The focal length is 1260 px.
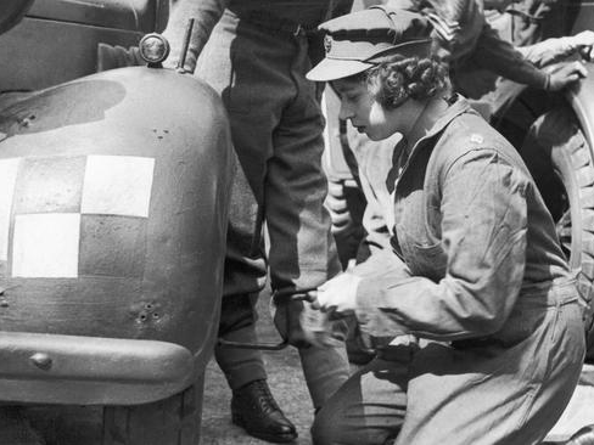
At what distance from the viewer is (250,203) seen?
3.88 m

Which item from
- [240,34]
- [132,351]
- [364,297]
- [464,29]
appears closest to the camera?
[132,351]

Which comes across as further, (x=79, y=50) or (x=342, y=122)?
(x=342, y=122)

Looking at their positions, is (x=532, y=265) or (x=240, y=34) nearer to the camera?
(x=532, y=265)

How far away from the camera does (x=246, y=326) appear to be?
3.88 metres

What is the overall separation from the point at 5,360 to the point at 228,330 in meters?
1.49

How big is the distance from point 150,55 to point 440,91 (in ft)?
2.41

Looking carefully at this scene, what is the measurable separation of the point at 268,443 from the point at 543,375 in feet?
3.46

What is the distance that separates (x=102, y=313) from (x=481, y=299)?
0.84m

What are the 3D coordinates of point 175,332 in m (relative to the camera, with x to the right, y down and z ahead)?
(-0.24, 0.22, 2.52)

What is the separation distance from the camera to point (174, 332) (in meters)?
2.51

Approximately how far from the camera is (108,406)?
2656 mm

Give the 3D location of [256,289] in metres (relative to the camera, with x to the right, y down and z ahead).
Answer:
(-0.12, 0.21, 3.86)

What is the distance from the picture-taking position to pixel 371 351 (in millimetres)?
4714

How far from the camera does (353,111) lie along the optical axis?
311cm

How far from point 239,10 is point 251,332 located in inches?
38.8

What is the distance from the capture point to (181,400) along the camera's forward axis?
8.84ft

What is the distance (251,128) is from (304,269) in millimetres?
456

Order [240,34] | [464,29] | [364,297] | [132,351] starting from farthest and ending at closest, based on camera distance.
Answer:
[464,29], [240,34], [364,297], [132,351]

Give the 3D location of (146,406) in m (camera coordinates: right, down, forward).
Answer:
(-0.31, 0.39, 2.65)

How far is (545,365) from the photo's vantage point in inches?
115

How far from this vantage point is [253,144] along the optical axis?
12.6 ft

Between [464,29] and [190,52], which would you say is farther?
[464,29]
